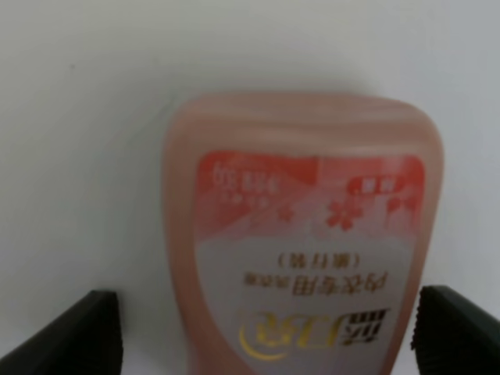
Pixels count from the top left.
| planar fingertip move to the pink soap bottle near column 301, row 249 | right by 5 mm / up by 34 mm |
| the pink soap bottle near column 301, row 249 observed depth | 84 mm |
